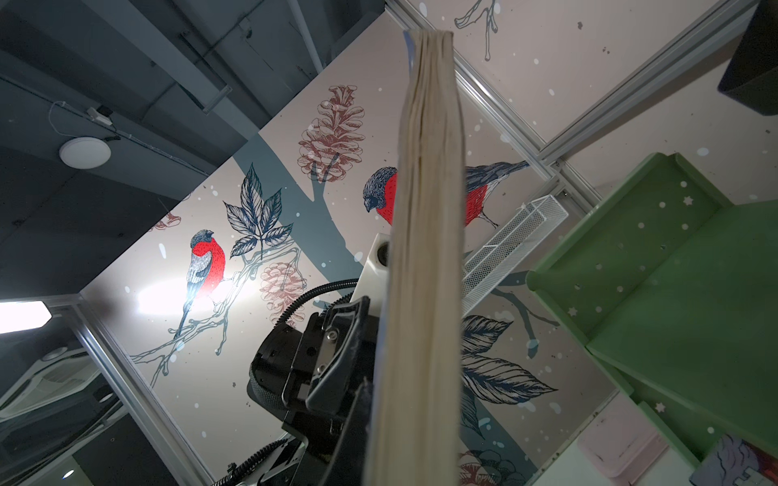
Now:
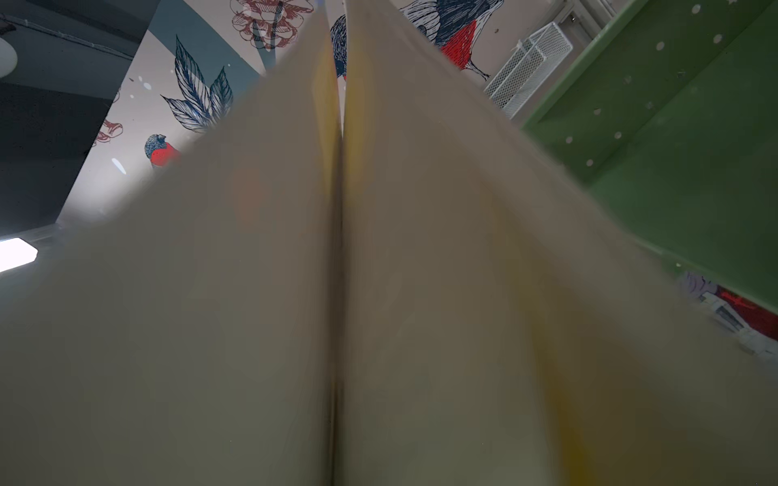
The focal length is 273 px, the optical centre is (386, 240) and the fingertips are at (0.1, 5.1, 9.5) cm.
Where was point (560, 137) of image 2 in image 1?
[569, 283]
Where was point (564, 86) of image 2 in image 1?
[569, 242]
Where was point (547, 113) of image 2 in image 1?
[556, 262]
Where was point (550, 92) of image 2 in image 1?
[558, 246]
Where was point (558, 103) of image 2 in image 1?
[565, 255]
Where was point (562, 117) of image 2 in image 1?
[567, 267]
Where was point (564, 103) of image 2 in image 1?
[569, 255]
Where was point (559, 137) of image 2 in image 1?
[568, 283]
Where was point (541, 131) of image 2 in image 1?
[552, 276]
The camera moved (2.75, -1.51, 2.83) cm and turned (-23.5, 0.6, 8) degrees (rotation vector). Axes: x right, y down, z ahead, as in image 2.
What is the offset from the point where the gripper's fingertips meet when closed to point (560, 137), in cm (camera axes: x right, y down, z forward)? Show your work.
Same point in image 1: (569, 283)
Lens distortion: small
With the camera's turn undone = (569, 283) rotated by (23.5, -0.6, -8) degrees = (568, 142)
Shift in x = 568 - 560 = 8 px, too small to triangulate
Estimated depth ≈ 25.3 cm
Right of the camera ≈ 16.1 cm
Down from the camera ≈ -8.9 cm
Offset = (right, down, depth) - fingertips = (16.1, -8.9, 25.3) - (0.1, 5.1, 9.5) = (16.0, -14.0, 15.8) cm
Would closing now pinch that exact spot? no
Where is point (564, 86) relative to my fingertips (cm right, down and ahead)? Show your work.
Same point in image 1: (569, 242)
Lens distortion: small, but non-square pixels can throw off triangulation
Estimated depth ≈ 23.4 cm
Right of the camera ≈ 15.2 cm
Down from the camera ≈ -12.3 cm
Offset = (right, down, depth) - fingertips = (15.2, -12.3, 23.4) - (0.1, 5.1, 9.5) = (15.1, -17.4, 13.9) cm
Would closing now pinch that exact spot? no
